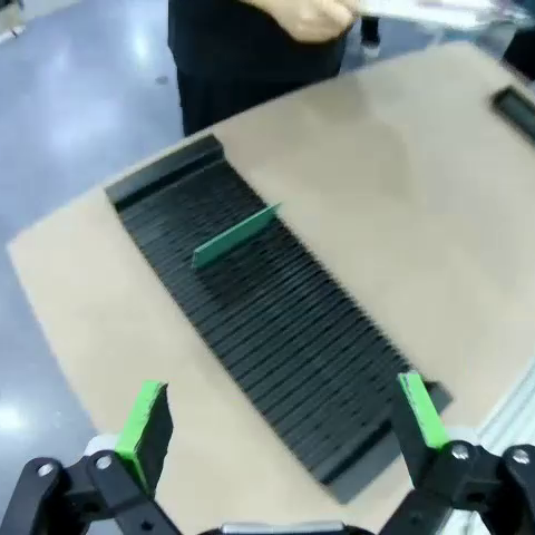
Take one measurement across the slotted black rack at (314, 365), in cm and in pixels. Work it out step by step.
True size ≈ 17.2 cm
Opposite edges: (209, 346), (314, 257)
Size in the image = √((314 − 209)² + (346 − 257)²) = 138 px
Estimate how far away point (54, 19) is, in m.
2.250
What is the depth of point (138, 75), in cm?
199.3
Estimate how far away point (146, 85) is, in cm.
195.7
